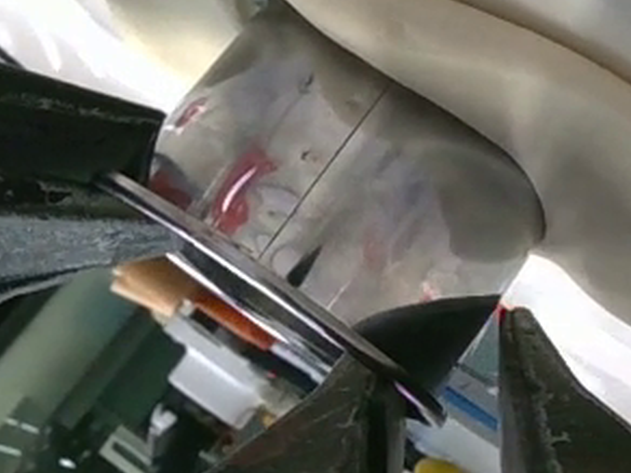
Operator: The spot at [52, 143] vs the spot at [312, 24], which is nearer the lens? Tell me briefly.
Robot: Closer: the spot at [312, 24]
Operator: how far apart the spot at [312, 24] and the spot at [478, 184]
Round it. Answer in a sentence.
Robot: The distance is about 3 cm.
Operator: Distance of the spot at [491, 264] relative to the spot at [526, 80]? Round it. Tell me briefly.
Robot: Somewhere around 4 cm.
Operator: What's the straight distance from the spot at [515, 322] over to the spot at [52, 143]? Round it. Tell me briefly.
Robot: 7 cm
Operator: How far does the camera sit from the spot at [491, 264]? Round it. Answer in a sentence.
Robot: It's roughly 12 cm from the lens.
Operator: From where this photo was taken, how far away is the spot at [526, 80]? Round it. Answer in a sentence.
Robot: The spot at [526, 80] sits about 9 cm away.
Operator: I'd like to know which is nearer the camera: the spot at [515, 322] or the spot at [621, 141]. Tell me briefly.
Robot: the spot at [621, 141]
